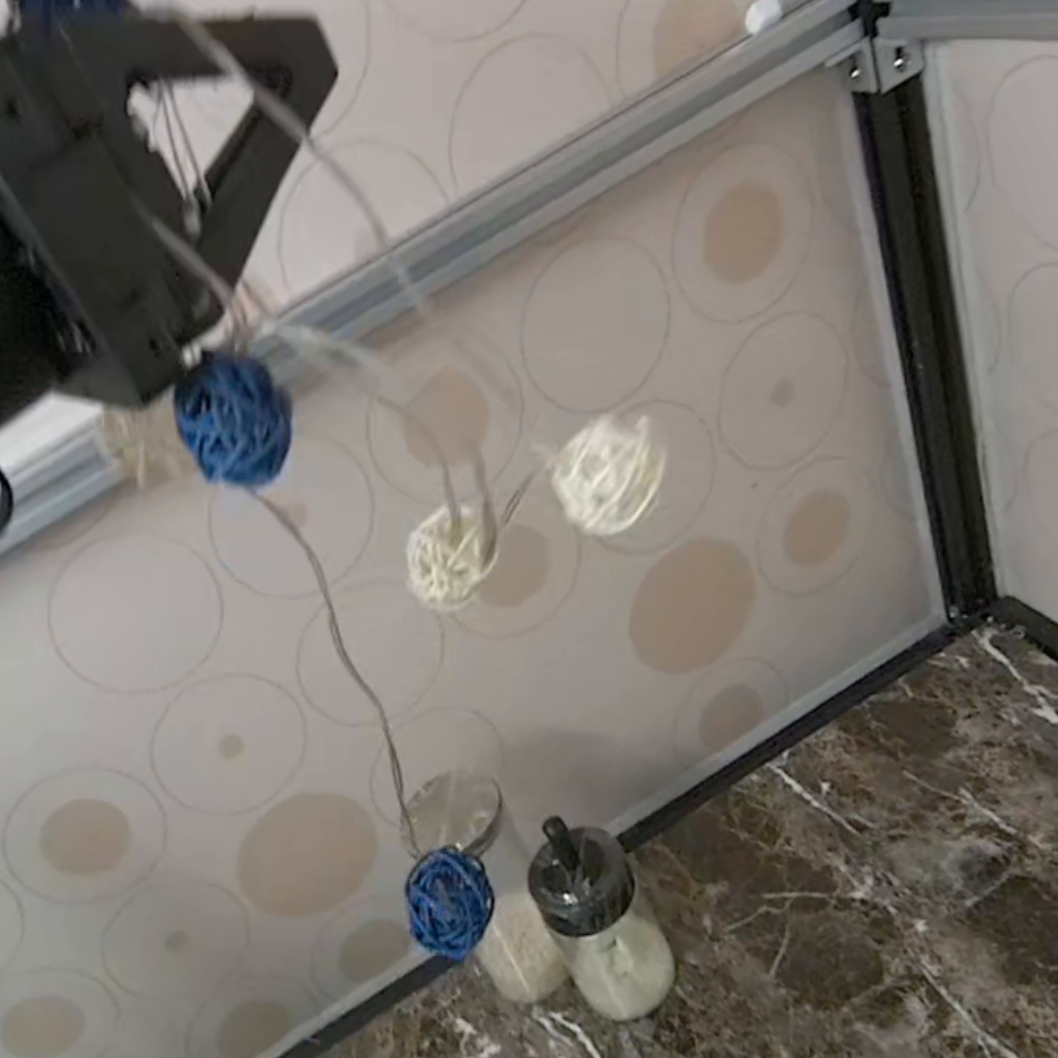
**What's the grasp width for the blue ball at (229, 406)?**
~24 mm

